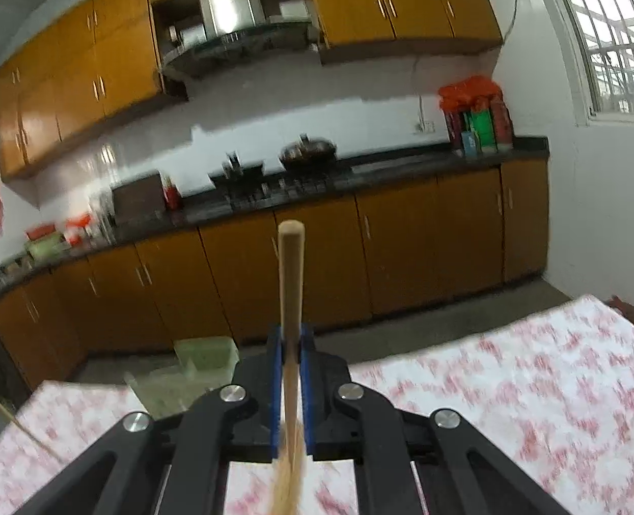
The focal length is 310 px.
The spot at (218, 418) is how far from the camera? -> 0.07 m.
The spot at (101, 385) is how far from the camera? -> 1.43 m.
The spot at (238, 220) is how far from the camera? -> 1.44 m.
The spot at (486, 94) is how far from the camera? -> 1.56 m.
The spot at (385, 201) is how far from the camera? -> 1.44 m.
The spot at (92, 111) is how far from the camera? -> 1.37 m.
